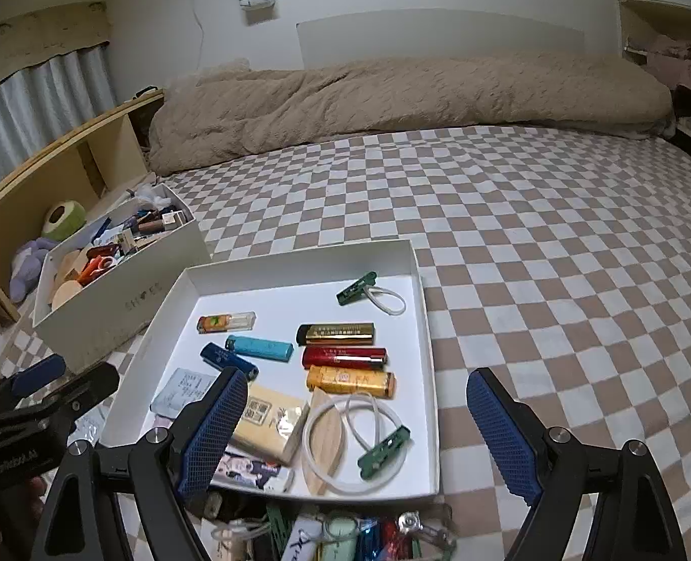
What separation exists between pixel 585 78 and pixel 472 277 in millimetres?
934

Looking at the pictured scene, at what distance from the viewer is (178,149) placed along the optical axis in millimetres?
838

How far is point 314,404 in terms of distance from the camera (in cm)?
24.5

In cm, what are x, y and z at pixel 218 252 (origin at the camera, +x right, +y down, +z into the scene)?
(-22.2, -4.9, 51.1)

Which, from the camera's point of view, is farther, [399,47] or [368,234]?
[399,47]

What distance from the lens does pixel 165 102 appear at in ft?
2.75

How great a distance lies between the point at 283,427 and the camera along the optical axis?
0.22m

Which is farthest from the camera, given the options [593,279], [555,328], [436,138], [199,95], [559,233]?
[199,95]

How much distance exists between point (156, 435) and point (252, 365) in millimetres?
238

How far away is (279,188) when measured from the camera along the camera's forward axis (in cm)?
62.3

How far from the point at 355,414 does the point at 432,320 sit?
130 mm

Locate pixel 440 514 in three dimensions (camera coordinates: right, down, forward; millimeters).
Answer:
(68, 171, 171)

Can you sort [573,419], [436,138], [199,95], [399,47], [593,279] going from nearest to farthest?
[573,419]
[593,279]
[436,138]
[199,95]
[399,47]

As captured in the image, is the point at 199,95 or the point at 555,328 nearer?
the point at 555,328

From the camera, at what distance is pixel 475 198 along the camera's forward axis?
0.48 metres

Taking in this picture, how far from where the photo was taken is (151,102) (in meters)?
0.90

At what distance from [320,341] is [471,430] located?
6.65 inches

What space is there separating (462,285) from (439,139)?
1.731ft

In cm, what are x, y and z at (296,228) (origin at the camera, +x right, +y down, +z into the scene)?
(-8.1, -8.7, 50.9)

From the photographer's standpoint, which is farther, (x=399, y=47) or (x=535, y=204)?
(x=399, y=47)

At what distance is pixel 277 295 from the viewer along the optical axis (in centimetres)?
39.2

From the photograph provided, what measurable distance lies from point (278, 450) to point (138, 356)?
8.20 inches

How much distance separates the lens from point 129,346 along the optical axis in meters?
0.37
